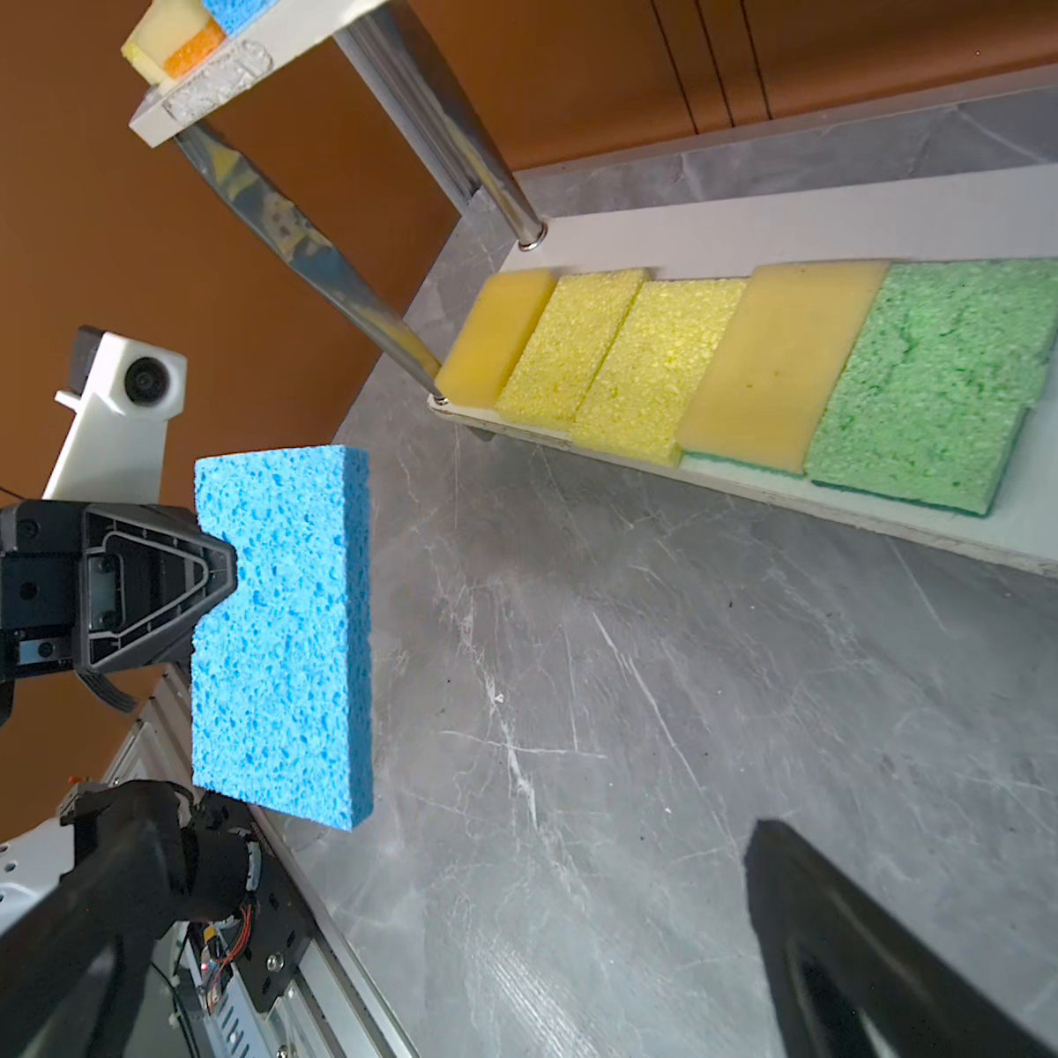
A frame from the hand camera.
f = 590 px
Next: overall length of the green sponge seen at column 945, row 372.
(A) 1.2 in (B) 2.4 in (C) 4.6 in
(C)
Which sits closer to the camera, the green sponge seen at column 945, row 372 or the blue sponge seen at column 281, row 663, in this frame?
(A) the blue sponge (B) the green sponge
(A)
